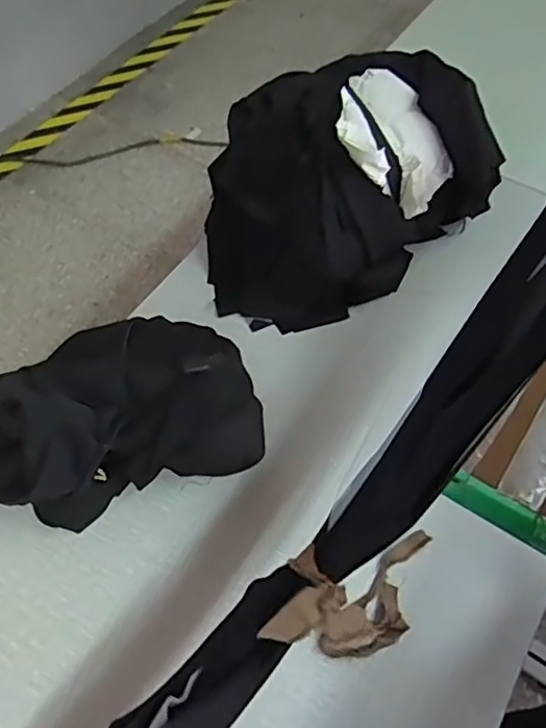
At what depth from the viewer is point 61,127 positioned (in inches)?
86.08

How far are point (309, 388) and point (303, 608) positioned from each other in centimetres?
39.4

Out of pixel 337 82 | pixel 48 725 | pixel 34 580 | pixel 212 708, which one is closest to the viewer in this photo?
pixel 212 708

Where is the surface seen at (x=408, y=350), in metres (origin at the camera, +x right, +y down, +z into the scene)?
(0.181, -0.019, 0.843)

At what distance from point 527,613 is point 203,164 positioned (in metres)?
1.693

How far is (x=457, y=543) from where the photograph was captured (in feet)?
2.259

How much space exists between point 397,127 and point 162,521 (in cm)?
57.8

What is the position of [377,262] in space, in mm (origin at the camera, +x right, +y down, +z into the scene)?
(143, -140, 858)

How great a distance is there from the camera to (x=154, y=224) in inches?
75.31

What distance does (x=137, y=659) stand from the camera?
0.635 meters

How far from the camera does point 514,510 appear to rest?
28.79 inches

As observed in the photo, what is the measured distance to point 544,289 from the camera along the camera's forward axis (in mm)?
483

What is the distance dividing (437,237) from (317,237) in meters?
0.201

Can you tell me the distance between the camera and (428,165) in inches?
32.52

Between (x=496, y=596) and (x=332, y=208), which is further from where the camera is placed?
(x=332, y=208)

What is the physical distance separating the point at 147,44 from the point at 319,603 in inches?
97.92

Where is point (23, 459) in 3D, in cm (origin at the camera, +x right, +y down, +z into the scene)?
(-25.4, 9.7, 62.1)

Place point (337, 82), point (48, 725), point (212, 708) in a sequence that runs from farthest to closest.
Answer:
point (337, 82) → point (48, 725) → point (212, 708)

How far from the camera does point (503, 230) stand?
0.931m

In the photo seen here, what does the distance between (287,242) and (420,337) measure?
0.223m

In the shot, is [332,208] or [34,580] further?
[332,208]

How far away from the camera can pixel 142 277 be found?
1.830 metres

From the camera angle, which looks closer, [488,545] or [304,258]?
[488,545]
